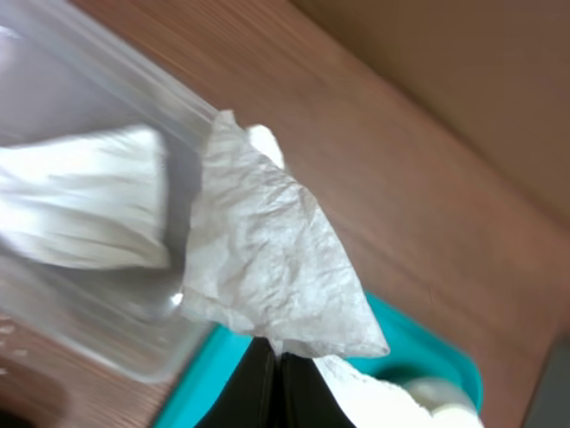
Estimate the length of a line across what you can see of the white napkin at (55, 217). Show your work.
Real span ≈ 10.2 cm
Endpoints: (54, 139), (57, 264)
Apparent span = √((57 − 54)² + (264 − 139)²) = 125 px
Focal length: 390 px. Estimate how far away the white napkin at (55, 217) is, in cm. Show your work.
Depth = focal length × real span ÷ apparent span = 390 × 10.2 ÷ 125 = 31.8 cm
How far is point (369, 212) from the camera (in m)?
0.42
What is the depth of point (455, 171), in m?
0.45
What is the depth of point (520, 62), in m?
0.31
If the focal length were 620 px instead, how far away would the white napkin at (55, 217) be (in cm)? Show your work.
Depth = focal length × real span ÷ apparent span = 620 × 10.2 ÷ 125 = 50.6 cm
